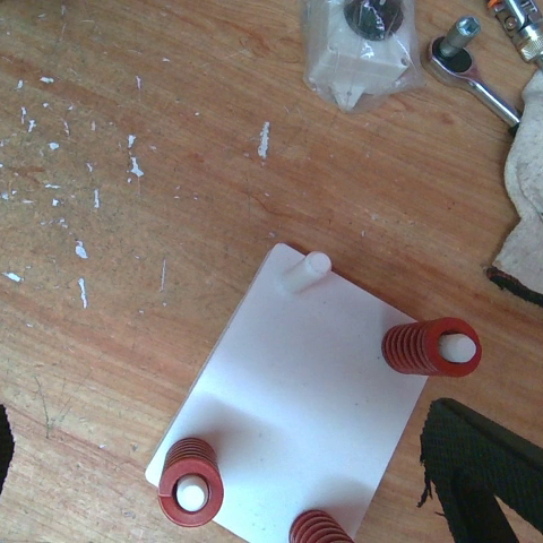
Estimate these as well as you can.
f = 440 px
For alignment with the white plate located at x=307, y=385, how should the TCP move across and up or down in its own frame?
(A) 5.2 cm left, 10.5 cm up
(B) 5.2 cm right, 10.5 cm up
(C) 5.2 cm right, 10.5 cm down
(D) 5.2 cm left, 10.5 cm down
C
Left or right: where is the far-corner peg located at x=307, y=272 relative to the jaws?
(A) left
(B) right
B
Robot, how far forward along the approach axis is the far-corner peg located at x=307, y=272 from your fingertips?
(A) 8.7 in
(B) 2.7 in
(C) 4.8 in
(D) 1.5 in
C
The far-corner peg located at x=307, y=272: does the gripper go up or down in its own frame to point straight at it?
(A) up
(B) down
B
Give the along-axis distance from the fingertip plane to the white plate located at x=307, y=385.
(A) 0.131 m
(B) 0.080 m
A
